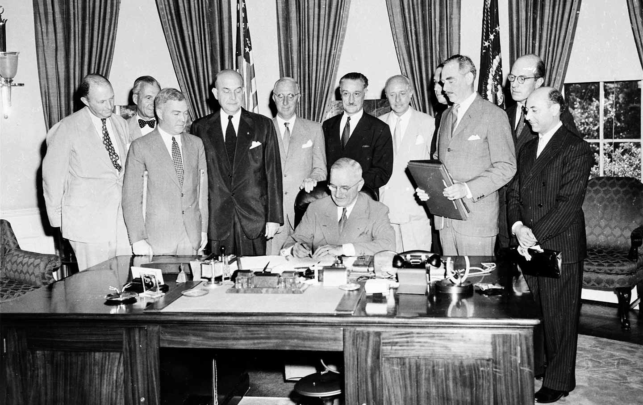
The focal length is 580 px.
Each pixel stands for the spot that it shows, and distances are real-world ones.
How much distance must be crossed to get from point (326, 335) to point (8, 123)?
6007 mm

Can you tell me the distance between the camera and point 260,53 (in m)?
7.25

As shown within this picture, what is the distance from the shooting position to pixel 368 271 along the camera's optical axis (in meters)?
3.16

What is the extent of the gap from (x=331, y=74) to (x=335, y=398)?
15.0 feet

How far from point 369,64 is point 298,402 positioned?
14.6 feet

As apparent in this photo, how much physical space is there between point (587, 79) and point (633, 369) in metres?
3.17

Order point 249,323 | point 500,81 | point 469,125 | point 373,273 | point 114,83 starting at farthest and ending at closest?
1. point 114,83
2. point 500,81
3. point 469,125
4. point 373,273
5. point 249,323

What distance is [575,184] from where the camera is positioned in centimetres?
347

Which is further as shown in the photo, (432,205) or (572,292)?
(432,205)

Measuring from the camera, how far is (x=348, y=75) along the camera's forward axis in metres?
4.94

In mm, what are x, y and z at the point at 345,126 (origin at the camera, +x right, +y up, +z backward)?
(206, 643, -4918)

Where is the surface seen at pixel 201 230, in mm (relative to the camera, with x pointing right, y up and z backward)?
(-909, -212, -4387)

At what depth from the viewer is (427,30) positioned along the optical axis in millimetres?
6461

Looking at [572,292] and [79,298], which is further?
[572,292]

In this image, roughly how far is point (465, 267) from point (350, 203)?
93 centimetres

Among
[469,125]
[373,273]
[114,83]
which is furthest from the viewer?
[114,83]

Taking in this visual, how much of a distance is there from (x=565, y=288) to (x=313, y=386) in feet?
5.50

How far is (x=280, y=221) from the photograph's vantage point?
4.61 m

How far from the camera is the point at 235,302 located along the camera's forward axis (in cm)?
268

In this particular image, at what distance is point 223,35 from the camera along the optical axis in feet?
23.3

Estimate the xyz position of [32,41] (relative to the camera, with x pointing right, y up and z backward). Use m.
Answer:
(-3.56, 1.98, -7.16)

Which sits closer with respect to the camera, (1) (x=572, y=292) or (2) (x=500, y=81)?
(1) (x=572, y=292)

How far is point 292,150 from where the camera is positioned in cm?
494
